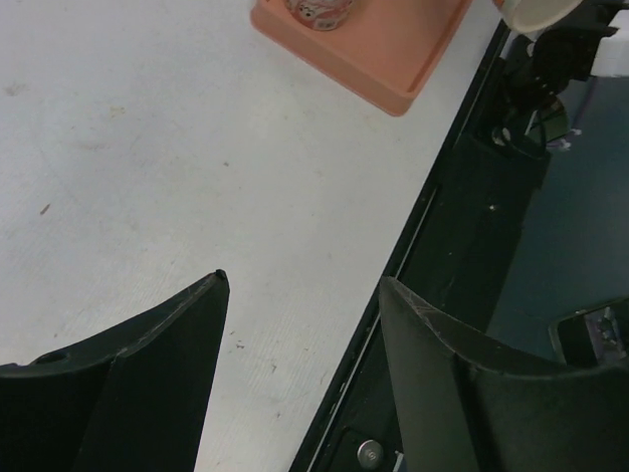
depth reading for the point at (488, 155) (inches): 21.4
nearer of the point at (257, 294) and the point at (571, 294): point at (257, 294)
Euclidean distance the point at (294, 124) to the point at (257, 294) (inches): 8.2
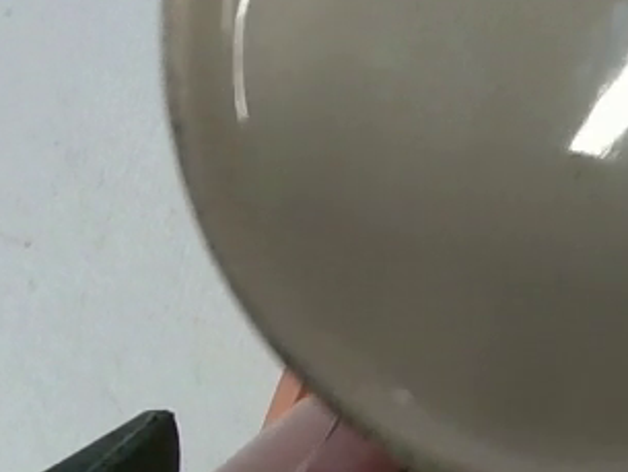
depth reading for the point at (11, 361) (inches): 14.9
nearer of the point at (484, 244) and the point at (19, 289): point at (484, 244)
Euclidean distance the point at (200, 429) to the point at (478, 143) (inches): 10.9
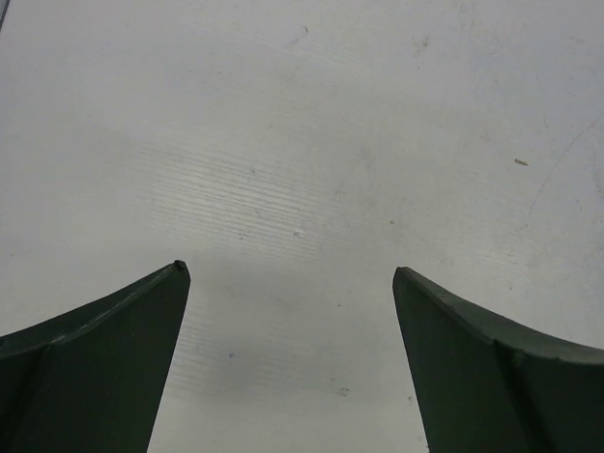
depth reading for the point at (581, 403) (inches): 2.0
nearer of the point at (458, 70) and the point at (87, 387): point at (87, 387)
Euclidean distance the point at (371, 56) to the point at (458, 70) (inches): 2.9
